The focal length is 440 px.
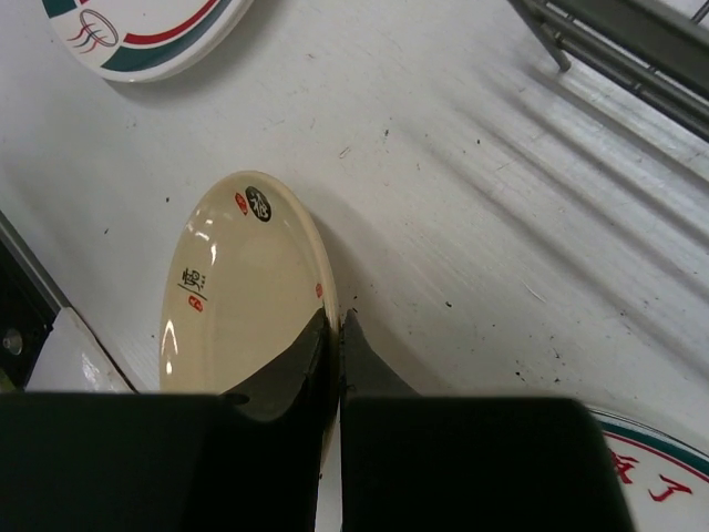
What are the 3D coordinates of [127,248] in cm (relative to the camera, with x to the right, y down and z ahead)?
(-14.1, -1.5, 26.8)

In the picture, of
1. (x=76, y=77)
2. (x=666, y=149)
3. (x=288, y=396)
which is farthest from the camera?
(x=76, y=77)

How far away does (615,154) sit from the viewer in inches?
6.05

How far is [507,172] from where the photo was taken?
0.557 ft

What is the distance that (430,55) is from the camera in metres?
0.18

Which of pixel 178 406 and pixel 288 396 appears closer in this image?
pixel 178 406

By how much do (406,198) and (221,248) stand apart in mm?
97

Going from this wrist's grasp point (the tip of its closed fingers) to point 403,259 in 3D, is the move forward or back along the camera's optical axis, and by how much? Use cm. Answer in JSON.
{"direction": "forward", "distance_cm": 4.2}

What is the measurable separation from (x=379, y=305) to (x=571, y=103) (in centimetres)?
11.0

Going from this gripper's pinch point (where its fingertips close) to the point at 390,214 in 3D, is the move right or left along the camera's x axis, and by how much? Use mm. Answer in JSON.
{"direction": "right", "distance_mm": 22}

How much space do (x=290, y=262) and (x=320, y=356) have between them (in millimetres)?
97

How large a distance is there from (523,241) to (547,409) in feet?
0.48

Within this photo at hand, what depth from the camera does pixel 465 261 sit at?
180mm

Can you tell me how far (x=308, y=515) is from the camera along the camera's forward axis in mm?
76

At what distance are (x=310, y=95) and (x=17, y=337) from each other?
0.951 feet

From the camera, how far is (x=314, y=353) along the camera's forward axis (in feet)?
0.34

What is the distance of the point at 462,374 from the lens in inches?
7.24

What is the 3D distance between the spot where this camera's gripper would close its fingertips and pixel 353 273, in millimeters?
55

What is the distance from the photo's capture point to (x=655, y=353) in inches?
6.03

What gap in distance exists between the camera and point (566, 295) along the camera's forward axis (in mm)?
164

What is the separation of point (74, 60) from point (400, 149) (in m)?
0.23

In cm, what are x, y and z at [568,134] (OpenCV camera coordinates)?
(7.9, -5.1, 15.9)

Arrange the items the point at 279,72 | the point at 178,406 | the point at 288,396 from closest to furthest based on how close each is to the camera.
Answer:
the point at 178,406
the point at 288,396
the point at 279,72

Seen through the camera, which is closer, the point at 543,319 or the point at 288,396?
the point at 288,396

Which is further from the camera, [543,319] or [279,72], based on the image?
[279,72]

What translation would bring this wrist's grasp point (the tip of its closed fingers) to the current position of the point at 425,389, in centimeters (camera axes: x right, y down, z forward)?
(3.8, 3.5, 4.2)

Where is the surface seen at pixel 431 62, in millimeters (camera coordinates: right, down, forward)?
(32, -87, 179)
